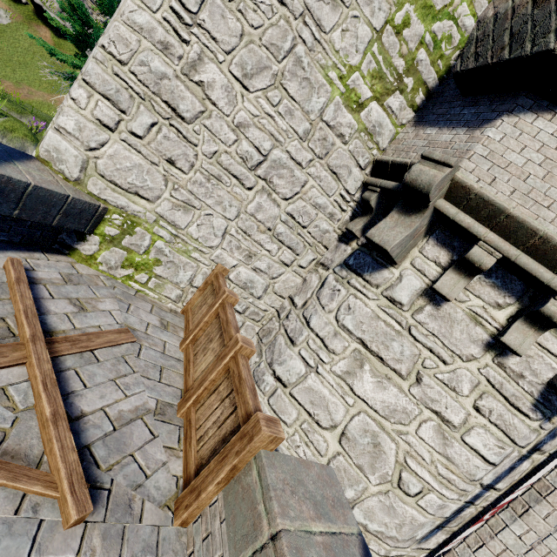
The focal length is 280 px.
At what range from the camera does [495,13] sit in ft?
11.9

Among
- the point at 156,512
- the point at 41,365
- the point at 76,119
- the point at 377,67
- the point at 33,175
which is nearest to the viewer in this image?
the point at 156,512

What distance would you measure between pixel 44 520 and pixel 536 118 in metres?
6.23

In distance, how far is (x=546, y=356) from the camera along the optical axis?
3727 mm

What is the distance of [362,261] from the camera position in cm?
475

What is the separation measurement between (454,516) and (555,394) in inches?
105

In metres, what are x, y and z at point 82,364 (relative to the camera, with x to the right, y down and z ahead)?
(-2.13, 0.93, 3.03)

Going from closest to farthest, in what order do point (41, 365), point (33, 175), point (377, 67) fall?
point (41, 365) → point (33, 175) → point (377, 67)

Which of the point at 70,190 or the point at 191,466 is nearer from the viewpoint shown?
the point at 191,466

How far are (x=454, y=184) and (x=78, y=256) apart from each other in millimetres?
5630

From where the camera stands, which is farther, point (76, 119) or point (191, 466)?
point (76, 119)

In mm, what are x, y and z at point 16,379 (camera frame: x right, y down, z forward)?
(-2324, 898, 2467)

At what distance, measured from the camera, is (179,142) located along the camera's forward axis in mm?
4113

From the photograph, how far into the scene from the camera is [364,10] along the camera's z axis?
4.05 metres

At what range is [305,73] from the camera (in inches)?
165

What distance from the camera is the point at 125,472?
246cm

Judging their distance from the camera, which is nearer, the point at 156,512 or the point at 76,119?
the point at 156,512

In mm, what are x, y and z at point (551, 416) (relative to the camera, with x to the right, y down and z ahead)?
(3827, 1935, 3906)

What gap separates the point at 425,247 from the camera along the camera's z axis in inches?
166

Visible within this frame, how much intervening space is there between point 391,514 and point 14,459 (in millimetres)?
4829

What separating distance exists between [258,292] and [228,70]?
3646 mm

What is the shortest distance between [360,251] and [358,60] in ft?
9.78

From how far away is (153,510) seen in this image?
2.38m
